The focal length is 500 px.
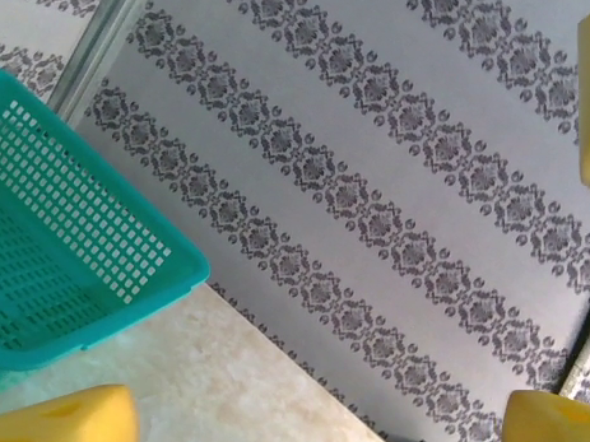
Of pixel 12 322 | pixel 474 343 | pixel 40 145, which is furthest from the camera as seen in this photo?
pixel 474 343

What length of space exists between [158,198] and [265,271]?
0.200 metres

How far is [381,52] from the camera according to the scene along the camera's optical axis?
0.637m

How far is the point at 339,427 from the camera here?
0.622 meters

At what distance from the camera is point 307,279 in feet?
2.374

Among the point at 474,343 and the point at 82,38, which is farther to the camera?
the point at 82,38

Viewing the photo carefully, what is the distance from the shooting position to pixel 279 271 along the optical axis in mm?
735

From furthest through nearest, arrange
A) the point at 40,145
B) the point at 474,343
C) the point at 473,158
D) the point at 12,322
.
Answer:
1. the point at 474,343
2. the point at 473,158
3. the point at 40,145
4. the point at 12,322

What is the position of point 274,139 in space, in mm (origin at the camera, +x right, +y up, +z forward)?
(-27, 113, 701)

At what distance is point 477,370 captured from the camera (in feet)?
2.208

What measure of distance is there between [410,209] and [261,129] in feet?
0.765

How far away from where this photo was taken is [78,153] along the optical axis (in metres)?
0.551

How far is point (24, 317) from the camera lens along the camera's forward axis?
0.458 m

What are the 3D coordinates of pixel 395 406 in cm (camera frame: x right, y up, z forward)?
(14.7, -27.0, 71.6)

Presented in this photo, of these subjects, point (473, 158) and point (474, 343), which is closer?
point (473, 158)

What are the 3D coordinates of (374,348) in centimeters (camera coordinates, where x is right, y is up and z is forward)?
(11.4, -18.3, 71.1)

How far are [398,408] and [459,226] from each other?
0.923 ft

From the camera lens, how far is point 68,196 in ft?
1.811

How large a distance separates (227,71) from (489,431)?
2.038 ft

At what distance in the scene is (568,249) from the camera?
613 mm

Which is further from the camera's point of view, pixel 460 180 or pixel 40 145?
pixel 460 180

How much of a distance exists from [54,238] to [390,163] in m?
0.413

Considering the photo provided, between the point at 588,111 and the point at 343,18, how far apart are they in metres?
0.605
